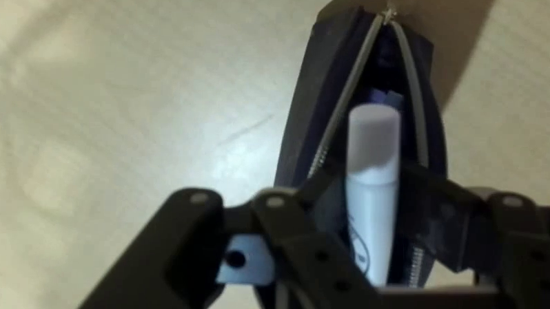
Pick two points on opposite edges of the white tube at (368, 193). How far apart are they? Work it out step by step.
Actual size ≈ 1.6 cm
Endpoints: (345, 193), (398, 195)
Size in pixels = √((398 - 345)² + (195 - 193)²) = 53 px
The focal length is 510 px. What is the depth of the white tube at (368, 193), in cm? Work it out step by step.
Distance = focal length · actual size / size in pixels = 510 · 1.6 / 53 = 15.4 cm
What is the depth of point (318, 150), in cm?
16.8
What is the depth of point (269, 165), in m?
0.301
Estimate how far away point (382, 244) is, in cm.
15.7
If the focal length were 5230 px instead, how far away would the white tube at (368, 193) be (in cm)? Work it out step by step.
Distance = focal length · actual size / size in pixels = 5230 · 1.6 / 53 = 157.9 cm
